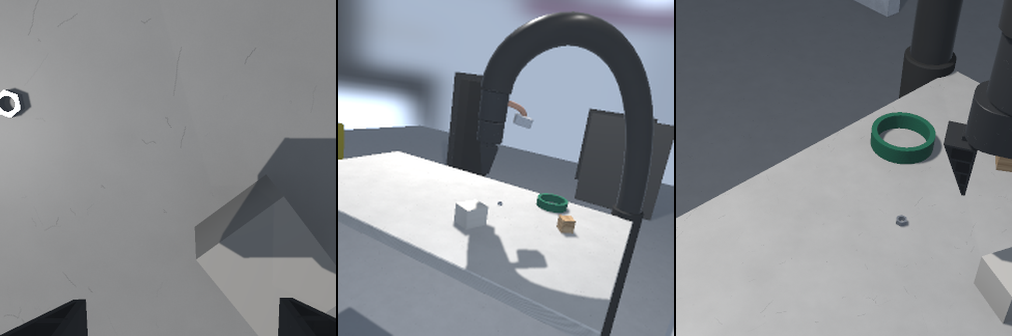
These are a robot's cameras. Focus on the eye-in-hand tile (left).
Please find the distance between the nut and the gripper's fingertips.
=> 16.3 centimetres
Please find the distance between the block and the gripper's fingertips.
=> 8.7 centimetres
